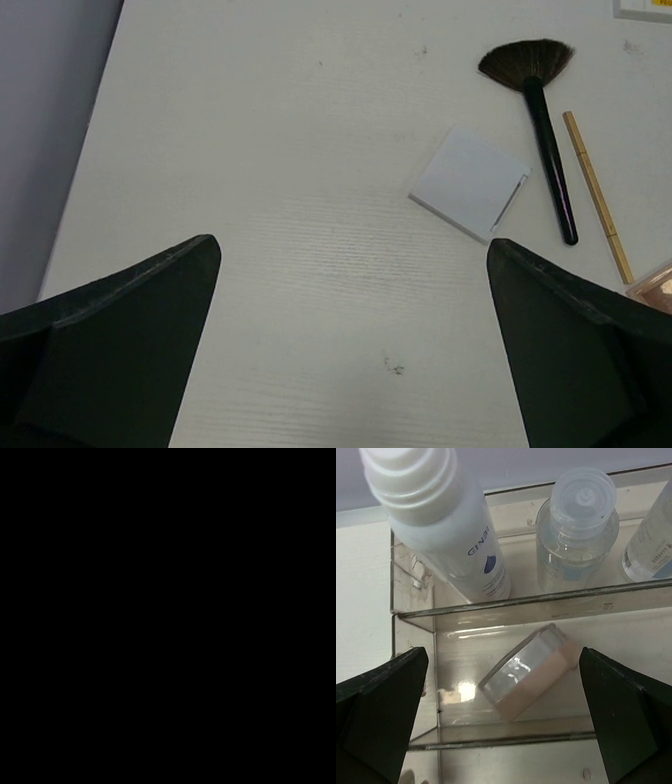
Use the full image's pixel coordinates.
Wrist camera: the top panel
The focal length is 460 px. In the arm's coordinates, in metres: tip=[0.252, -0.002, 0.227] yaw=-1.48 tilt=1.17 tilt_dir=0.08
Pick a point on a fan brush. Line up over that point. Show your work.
Fan brush: pixel (541, 128)
Spot straight below the gripper: (358, 295)
Gap right in the picture ≈ 0.153 m
Gap up in the picture ≈ 0.139 m
Picture right, in the arm's axes = (cos(yaw), sin(yaw)) = (cos(-1.48), sin(-1.48)) = (0.091, -0.996)
Picture up, in the arm's axes = (-sin(yaw), cos(yaw)) = (0.996, 0.091)
Move = gap right × picture right + gap up × picture up = 0.153 × (0.091, -0.996) + 0.139 × (0.996, 0.091) = (0.152, -0.140) m
Goal = tip + move = (0.252, -0.002) + (0.152, -0.140) = (0.404, -0.142) m
Distance to move = √(0.152² + (-0.140)²) = 0.207 m
Lined up before moving (within 0.02 m)? 0.207 ≥ 0.02, so no
